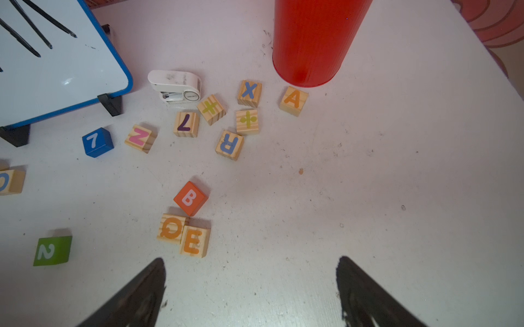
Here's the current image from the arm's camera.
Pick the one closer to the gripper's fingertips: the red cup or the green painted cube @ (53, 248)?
the red cup
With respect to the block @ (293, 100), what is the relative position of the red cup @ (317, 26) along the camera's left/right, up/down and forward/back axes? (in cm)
right 1.2 cm, up 5.4 cm, back 6.2 cm
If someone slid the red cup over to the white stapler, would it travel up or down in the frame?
down
